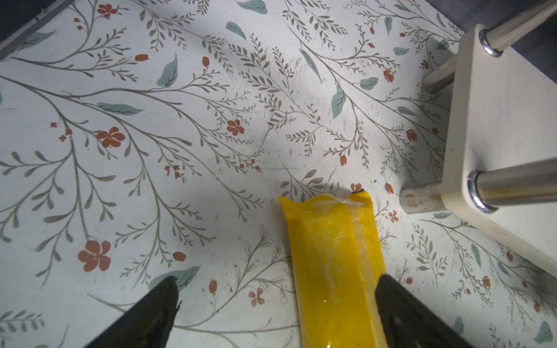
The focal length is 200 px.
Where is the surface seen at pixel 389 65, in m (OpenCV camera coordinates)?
(0.139, -0.127, 0.253)

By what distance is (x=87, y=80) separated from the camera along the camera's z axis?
0.494 ft

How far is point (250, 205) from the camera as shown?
0.164 m

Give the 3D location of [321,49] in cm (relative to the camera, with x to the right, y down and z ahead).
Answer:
(4.8, -13.1, 22.6)

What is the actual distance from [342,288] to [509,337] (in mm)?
227

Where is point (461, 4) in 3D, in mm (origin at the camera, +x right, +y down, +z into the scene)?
(304, -265, 336)

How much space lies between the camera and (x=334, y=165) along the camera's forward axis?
19.7 centimetres

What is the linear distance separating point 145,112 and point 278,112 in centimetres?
11.0

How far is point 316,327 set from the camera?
13.3 cm

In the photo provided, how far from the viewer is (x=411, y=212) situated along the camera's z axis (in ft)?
0.668

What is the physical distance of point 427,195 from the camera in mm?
183

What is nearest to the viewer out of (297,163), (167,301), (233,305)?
(167,301)

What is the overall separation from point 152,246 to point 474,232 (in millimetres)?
322

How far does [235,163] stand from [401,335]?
0.140 meters

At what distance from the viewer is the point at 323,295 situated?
135mm

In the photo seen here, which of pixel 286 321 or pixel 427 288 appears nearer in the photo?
pixel 286 321

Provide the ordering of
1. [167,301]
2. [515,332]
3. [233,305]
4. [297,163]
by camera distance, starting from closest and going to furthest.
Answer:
[167,301], [233,305], [297,163], [515,332]

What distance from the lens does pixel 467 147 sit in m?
0.159

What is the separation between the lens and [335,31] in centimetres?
24.0

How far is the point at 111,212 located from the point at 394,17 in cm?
38.4

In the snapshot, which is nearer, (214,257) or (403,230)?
(214,257)

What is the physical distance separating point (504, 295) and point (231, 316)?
29.1 cm

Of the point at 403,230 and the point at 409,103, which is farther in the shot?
the point at 409,103
